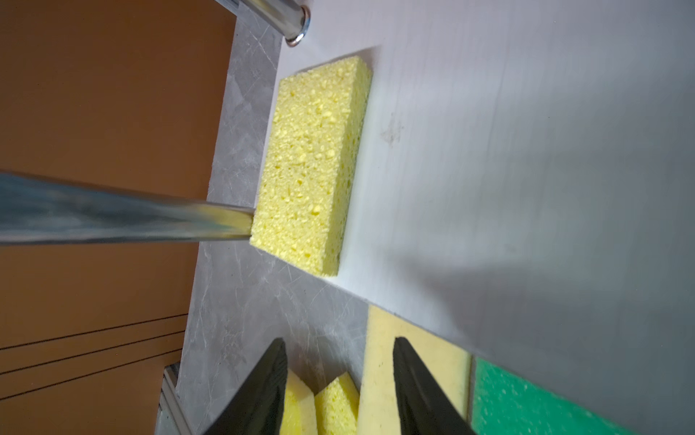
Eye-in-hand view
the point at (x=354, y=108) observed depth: 139 millimetres
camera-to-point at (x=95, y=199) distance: 126 millimetres
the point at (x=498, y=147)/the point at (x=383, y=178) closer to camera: The point at (x=498, y=147)
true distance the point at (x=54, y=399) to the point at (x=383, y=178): 630 millimetres
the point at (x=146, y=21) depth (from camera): 392 millimetres
